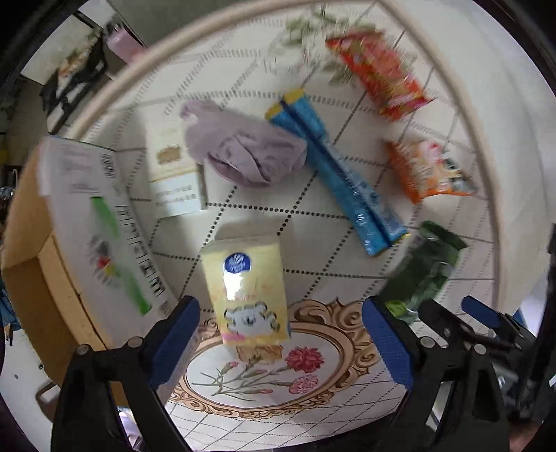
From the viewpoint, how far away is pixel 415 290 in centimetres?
16.3

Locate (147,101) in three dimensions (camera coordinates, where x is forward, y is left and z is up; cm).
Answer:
(16.6, 14.7, 14.9)

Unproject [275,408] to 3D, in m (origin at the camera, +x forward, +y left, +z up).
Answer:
(0.235, 0.007, -0.250)

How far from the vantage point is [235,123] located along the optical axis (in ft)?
0.555

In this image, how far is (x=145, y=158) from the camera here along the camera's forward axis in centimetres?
17.8

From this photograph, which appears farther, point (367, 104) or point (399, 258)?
point (399, 258)

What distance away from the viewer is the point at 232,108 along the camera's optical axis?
16.8 centimetres

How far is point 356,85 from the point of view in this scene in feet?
0.527

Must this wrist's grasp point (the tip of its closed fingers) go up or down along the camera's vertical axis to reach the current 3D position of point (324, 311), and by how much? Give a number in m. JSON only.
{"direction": "down", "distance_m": 0.040}

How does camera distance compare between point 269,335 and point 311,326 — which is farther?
point 311,326

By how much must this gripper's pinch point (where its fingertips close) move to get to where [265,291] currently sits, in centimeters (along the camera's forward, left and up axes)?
(2.6, 1.1, -0.6)

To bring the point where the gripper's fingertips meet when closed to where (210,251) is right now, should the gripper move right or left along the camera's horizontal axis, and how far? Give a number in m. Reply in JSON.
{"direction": "left", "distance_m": 0.054}

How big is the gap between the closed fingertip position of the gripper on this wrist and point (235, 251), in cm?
4.8

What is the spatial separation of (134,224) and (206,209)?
0.088 metres

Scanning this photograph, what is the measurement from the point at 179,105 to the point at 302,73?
125 millimetres

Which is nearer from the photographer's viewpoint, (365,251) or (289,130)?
(289,130)

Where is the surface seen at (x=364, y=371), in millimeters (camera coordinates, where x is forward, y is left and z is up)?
(219, -108, -174)

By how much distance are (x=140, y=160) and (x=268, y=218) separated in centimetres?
15.1

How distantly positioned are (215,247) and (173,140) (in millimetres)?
116

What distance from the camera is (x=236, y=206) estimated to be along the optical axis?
7.29 inches

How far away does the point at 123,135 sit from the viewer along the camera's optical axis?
0.173 metres

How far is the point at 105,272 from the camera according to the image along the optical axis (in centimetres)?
13.3

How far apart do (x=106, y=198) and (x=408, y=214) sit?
1.003ft

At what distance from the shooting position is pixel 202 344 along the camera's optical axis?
0.703 ft

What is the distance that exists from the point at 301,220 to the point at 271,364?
0.555 ft
